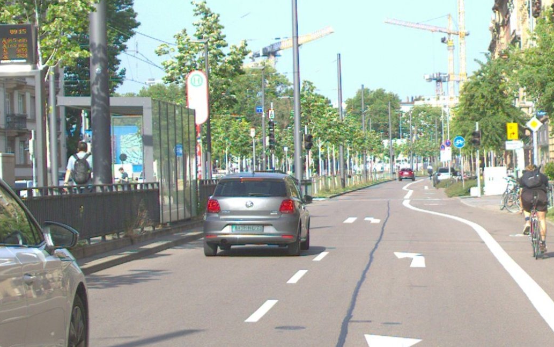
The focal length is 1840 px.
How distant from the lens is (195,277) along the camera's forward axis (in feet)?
82.9

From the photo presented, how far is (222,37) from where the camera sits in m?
50.7

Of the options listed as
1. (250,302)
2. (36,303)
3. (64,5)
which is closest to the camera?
(36,303)

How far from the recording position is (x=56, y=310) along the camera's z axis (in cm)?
1073

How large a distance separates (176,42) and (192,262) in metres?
22.1

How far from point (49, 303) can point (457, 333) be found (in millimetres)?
7310

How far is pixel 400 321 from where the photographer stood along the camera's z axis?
18409mm

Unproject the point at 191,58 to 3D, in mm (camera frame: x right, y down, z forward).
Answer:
(-2350, -3140, 50686)

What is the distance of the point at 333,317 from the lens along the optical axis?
61.7ft

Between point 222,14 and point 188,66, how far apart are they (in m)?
1.75

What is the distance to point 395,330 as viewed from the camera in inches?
690

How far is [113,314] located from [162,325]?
140 centimetres

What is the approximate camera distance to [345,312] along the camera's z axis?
1953 centimetres

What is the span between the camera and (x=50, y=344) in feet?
34.7

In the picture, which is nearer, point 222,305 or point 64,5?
point 222,305

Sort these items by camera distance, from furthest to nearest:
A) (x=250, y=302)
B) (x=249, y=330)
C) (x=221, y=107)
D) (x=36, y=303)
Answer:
(x=221, y=107)
(x=250, y=302)
(x=249, y=330)
(x=36, y=303)

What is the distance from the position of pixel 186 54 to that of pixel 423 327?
33.4m

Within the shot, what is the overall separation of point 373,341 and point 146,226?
1750cm

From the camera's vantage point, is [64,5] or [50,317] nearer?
[50,317]

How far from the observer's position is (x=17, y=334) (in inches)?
384

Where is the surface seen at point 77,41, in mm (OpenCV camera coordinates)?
(-3292, -2158, 30526)

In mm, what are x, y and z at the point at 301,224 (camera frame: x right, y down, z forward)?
(413, 848, 30558)

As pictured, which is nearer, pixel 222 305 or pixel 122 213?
pixel 222 305
